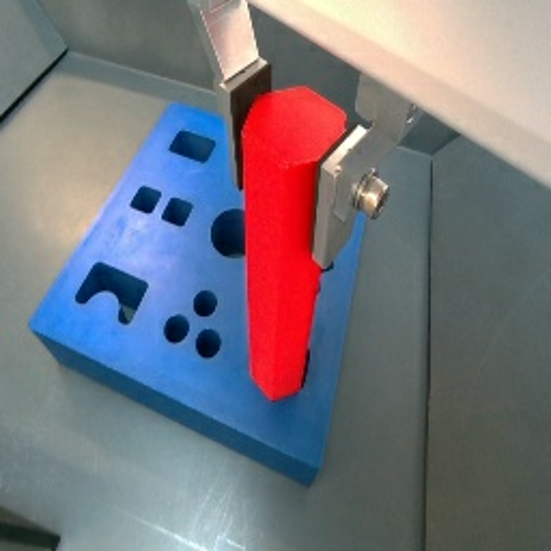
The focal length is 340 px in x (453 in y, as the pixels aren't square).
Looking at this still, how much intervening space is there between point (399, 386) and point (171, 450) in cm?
19.8

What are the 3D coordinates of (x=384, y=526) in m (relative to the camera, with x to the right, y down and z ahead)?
(0.086, 0.140, 0.248)

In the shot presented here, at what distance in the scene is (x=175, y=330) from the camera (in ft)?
0.876

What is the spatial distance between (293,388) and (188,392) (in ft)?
0.243

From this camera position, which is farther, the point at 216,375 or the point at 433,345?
the point at 433,345

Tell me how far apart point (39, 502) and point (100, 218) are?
0.173 metres

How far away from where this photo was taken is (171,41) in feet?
1.471

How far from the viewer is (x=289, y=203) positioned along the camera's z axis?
0.120 meters

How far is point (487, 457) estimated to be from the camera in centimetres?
22.9

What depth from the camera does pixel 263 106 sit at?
0.127m

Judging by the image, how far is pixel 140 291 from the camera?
28.4 cm

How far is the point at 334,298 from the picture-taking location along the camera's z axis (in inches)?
10.78

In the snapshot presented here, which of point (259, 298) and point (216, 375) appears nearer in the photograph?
point (259, 298)

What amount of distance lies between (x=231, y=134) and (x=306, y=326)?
0.268ft

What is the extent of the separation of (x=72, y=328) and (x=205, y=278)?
0.103 metres

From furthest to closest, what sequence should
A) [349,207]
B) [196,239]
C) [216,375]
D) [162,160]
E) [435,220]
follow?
[435,220], [162,160], [196,239], [216,375], [349,207]

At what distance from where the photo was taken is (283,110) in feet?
0.412

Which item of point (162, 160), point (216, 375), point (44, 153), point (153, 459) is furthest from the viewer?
point (44, 153)

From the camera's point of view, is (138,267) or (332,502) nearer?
(332,502)

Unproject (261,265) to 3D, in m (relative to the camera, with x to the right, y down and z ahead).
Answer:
(-0.003, -0.003, 0.148)

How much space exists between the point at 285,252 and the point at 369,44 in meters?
0.067

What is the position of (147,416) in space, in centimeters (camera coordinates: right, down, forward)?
(-10.0, 8.7, 27.5)

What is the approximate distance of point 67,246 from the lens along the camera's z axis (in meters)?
0.346
